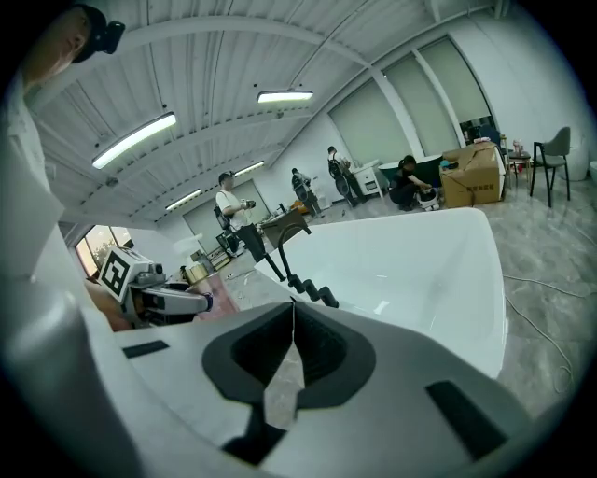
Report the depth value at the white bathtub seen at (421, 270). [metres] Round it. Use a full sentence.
The z-distance from the camera to the white bathtub seen at (421, 270) is 0.7m.
